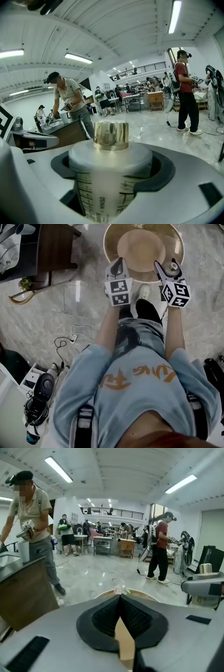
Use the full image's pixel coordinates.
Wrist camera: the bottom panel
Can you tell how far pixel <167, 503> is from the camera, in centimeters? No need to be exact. 241 cm
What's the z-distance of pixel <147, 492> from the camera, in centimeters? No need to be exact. 220 cm
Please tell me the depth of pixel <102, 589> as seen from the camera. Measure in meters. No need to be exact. 1.27 m
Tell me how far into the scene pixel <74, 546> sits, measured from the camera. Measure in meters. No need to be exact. 2.67 m
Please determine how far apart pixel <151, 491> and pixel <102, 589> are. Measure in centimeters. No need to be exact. 362 cm
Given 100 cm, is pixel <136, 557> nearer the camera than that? no
